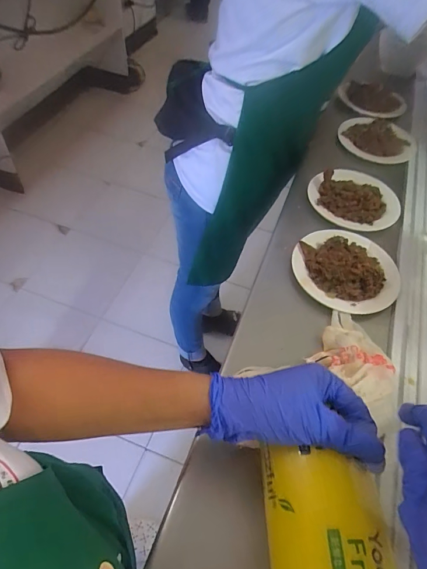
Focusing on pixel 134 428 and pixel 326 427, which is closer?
pixel 326 427

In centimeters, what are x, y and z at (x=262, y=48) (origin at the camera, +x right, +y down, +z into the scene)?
(7.7, -37.4, 60.2)

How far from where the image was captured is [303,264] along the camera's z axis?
52.4cm

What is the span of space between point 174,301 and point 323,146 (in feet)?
1.977

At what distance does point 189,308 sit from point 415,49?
0.894 m

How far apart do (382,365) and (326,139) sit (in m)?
0.502

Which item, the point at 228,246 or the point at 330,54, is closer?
the point at 330,54

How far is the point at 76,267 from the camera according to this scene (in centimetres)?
165.5

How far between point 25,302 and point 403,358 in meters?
1.484

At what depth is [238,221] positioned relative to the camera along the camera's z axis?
2.778 feet

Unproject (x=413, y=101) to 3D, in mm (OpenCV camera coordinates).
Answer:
(473, -433, 900)

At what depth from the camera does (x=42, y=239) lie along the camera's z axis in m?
1.689

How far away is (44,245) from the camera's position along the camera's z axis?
167.5cm

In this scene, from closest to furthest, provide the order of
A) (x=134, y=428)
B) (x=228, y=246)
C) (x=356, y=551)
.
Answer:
(x=356, y=551) < (x=134, y=428) < (x=228, y=246)

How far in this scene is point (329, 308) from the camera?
1.592 feet

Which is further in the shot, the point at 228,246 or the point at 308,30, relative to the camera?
the point at 228,246

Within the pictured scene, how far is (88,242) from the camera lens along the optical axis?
1751 millimetres

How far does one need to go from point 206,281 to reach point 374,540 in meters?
0.707

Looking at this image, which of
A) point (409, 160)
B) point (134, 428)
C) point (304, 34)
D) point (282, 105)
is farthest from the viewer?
point (409, 160)

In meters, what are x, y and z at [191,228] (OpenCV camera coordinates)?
(-0.052, -0.130, 0.857)

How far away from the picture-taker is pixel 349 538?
245mm

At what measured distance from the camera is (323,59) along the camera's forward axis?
2.017ft

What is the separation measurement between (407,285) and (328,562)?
0.386 metres
